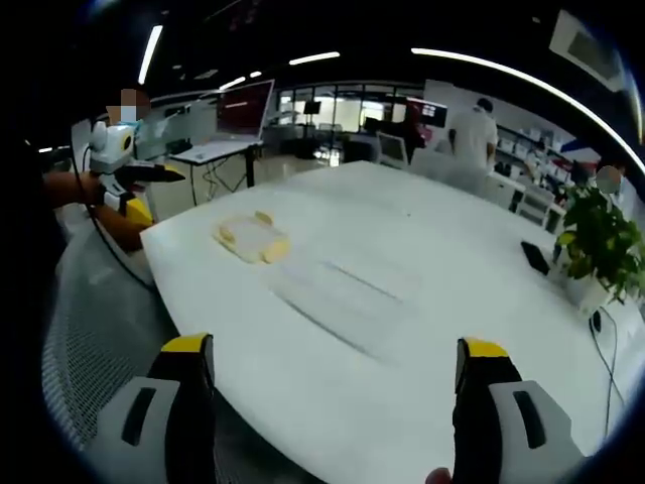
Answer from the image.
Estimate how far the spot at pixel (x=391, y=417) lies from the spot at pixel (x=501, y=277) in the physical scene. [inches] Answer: Looks like 15.3 in.
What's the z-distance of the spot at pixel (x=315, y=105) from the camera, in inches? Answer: Roughly 155.6 in from the viewpoint.
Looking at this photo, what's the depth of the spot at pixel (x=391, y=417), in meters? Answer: It's about 0.161 m away.
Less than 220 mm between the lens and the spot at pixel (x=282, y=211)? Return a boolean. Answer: false
